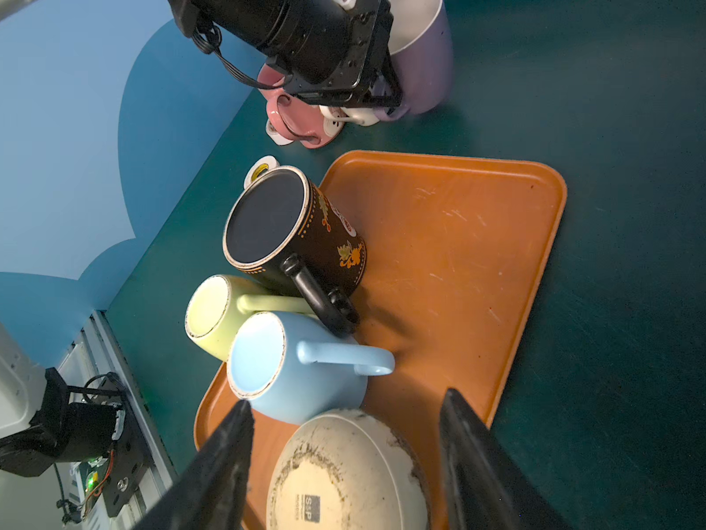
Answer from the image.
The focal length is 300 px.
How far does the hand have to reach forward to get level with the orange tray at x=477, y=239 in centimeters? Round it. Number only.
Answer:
19
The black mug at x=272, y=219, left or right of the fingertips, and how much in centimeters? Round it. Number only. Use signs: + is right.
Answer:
-5
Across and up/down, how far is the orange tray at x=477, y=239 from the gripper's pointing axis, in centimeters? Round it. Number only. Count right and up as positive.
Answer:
[14, -3]
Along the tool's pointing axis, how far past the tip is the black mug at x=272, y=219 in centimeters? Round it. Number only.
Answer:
19
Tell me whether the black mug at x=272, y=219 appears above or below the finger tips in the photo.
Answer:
above
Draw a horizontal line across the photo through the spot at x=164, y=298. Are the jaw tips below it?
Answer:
yes
